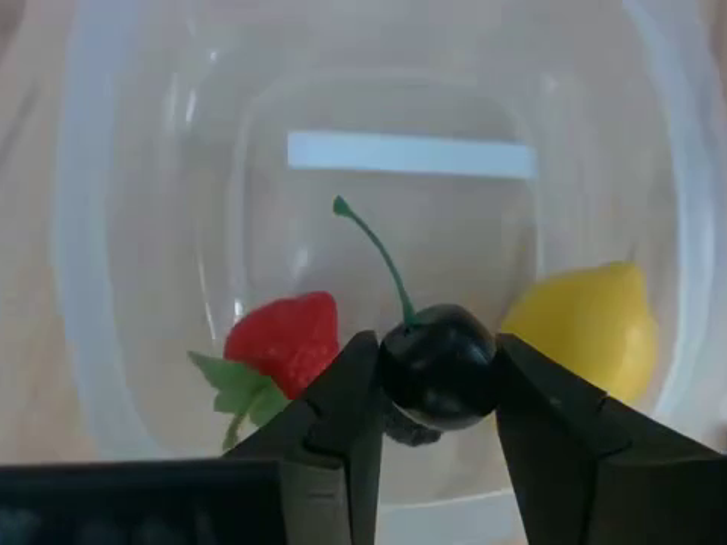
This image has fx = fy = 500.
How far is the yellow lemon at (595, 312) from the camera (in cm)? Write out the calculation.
True size ≈ 3.6 cm
Opposite edges: (541, 281), (656, 348)
Size in the image = sqrt((656 - 541)^2 + (348 - 281)^2) = 133 px
Depth = focal length * true size / size in the image = 500 * 3.6 / 133 = 13.5 cm
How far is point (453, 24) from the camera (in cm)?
17.4
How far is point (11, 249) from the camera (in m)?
0.153
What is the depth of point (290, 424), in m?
0.065
